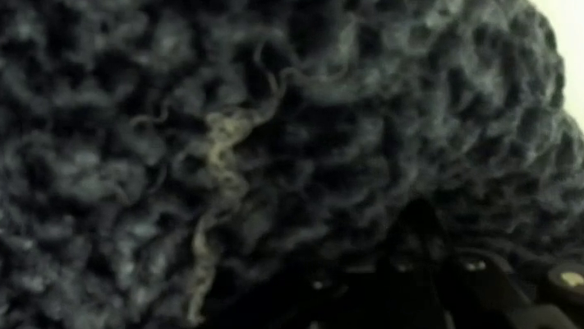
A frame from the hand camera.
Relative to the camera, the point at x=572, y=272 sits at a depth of 121 mm.
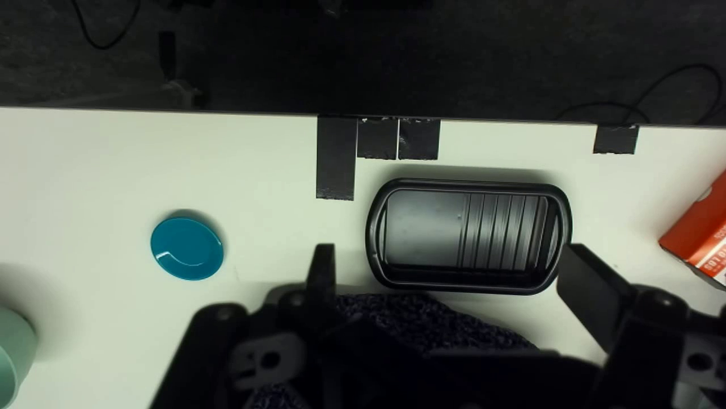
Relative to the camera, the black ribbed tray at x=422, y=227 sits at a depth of 551 mm.
